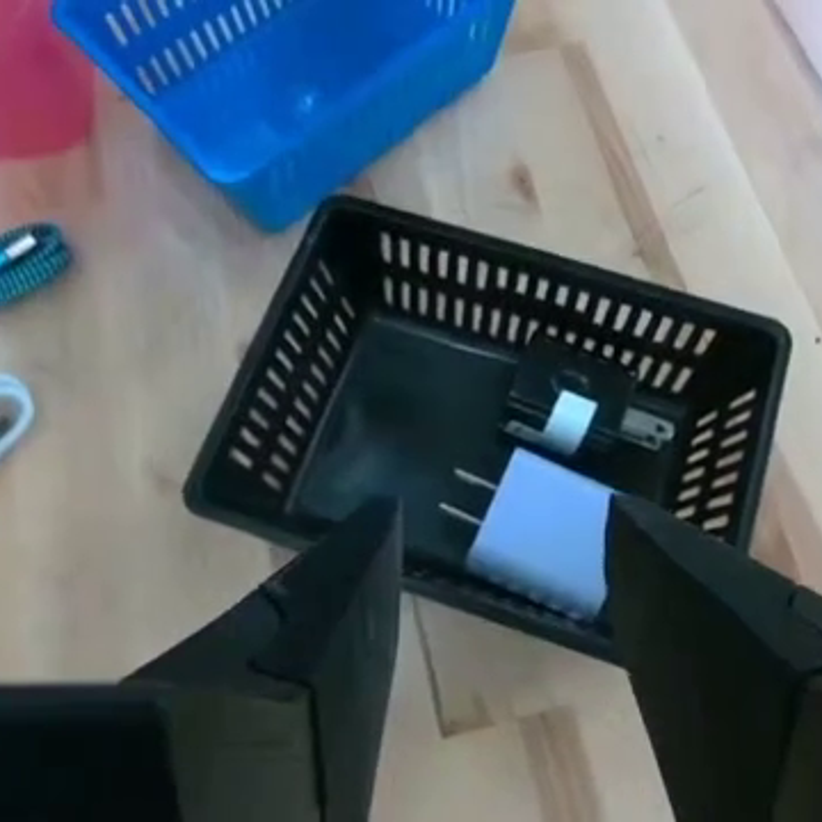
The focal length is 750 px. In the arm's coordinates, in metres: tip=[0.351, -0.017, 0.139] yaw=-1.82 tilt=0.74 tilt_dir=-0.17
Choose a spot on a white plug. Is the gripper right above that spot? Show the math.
White plug: pixel (535, 524)
Spot straight below the gripper: (510, 610)
Offset right in the image ~ 0.008 m
Offset up in the image ~ 0.028 m
Image right, in the arm's axes = (cos(yaw), sin(yaw)) = (cos(-1.82), sin(-1.82)) = (-0.247, -0.969)
Image up, in the arm's axes = (-sin(yaw), cos(yaw)) = (0.969, -0.247)
Move = offset right * image right + offset up * image up = 0.008 * (-0.247, -0.969) + 0.028 * (0.969, -0.247) = (0.025, -0.015) m
Target = tip + move = (0.351, -0.017) + (0.025, -0.015) = (0.376, -0.032) m
Distance to move = sqrt(0.025**2 + (-0.015)**2) = 0.029 m
Lined up (within 0.02 m)? 0.029 >= 0.02, so no
